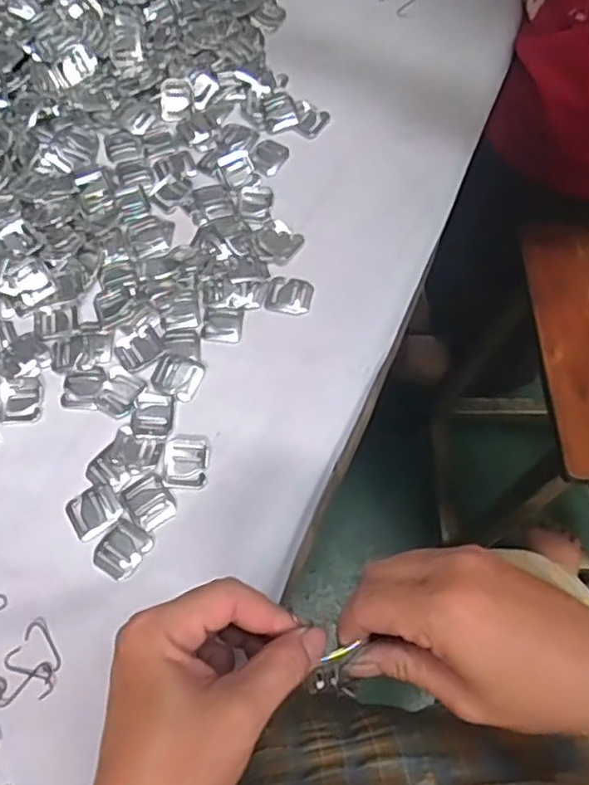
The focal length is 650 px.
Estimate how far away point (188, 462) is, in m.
0.450
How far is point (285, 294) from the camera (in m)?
0.500
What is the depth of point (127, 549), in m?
0.424
